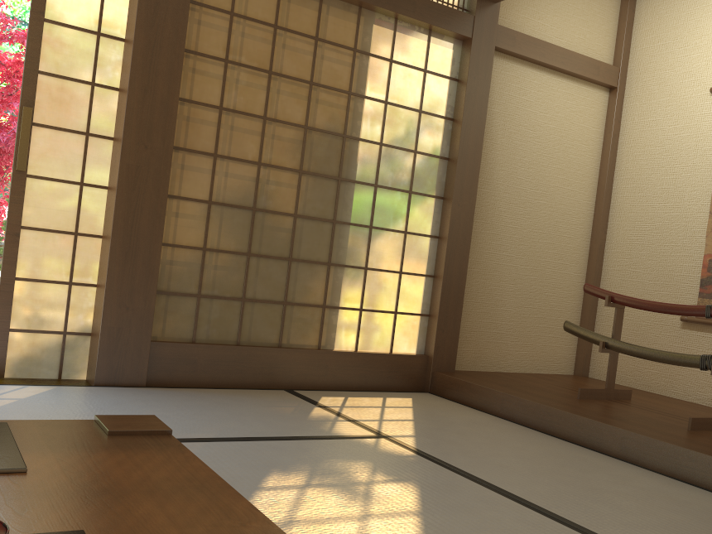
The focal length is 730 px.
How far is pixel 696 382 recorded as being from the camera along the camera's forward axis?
4641 millimetres

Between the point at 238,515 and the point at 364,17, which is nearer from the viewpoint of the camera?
the point at 238,515

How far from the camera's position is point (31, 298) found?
355 cm

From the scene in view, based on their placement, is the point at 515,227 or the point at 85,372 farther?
the point at 515,227

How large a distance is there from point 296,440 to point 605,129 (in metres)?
3.59

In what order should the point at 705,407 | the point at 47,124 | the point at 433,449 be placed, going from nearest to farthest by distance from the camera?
the point at 433,449 → the point at 47,124 → the point at 705,407

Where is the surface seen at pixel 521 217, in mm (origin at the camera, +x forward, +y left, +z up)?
(5016, -1126, 337)

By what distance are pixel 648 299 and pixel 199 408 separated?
3202mm

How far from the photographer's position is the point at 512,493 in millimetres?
2580

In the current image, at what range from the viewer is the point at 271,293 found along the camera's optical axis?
4.10 metres

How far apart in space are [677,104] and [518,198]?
1.22 meters

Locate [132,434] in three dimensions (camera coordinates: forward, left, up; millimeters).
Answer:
(1453, 446, -334)

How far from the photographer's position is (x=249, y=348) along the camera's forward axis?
400 centimetres

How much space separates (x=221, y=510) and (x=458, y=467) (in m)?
1.90

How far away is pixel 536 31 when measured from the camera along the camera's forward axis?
16.3ft

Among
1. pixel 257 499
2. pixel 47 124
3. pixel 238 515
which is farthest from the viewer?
pixel 47 124

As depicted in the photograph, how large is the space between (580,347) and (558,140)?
4.90 feet

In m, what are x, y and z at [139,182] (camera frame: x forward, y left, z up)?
(3.59, 1.06, 0.41)

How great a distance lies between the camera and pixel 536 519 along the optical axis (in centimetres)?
233

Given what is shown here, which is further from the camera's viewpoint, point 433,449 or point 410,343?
point 410,343

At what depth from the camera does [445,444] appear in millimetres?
3216

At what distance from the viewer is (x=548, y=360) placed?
5237mm

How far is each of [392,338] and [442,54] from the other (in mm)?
1793
